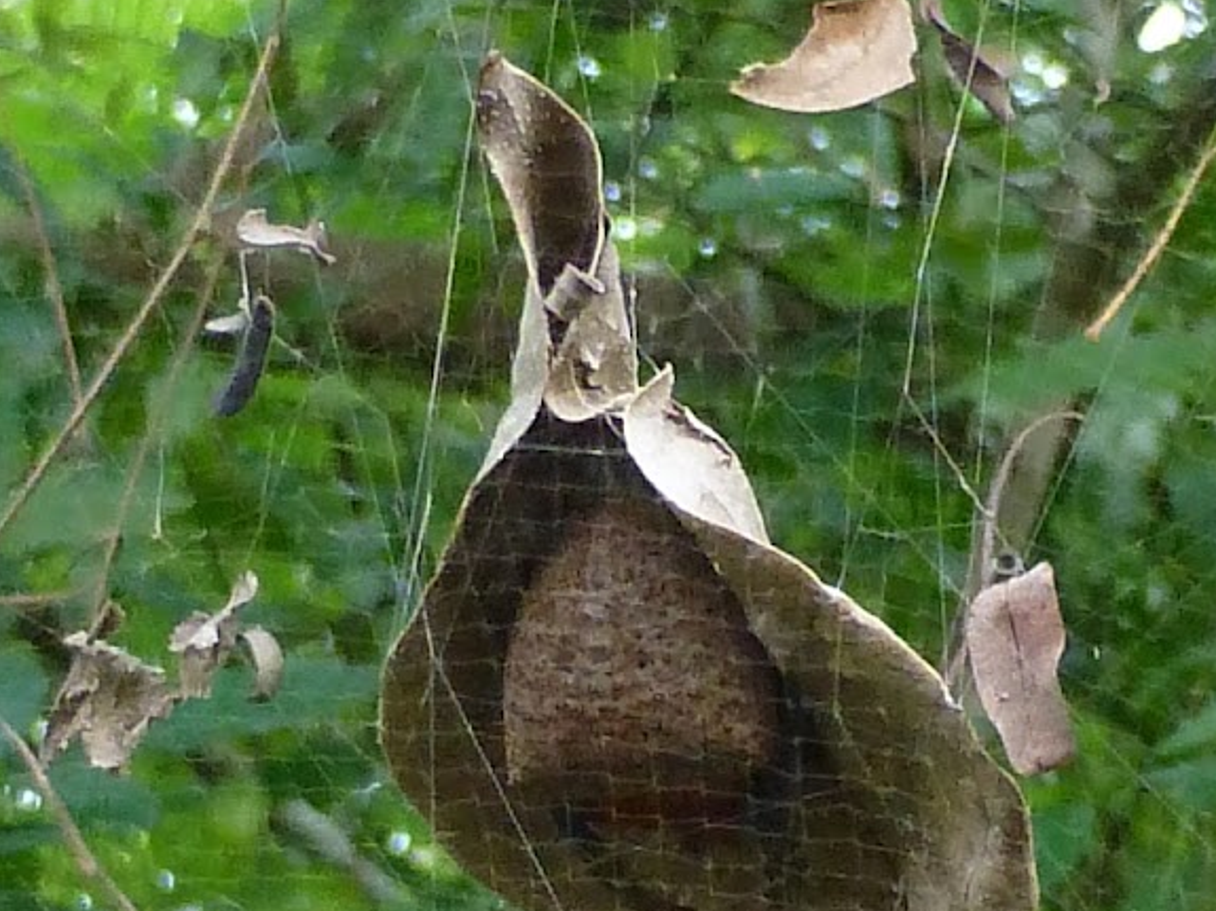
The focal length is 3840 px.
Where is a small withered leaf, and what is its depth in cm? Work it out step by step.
Position in the image: (1024, 668)
Edge pixels: (1007, 575), (1037, 774)
Span in the image = √((1037 − 1007)² + (774 − 575)²) = 201 px
True span ≈ 2.0 cm
Distance = focal length × true span ÷ span in the image = 3840 × 2.0 ÷ 201 = 38.2 cm
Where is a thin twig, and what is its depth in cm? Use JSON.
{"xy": [117, 345], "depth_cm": 50.1}
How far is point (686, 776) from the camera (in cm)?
37.0
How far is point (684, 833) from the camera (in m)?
0.38
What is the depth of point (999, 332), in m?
0.48
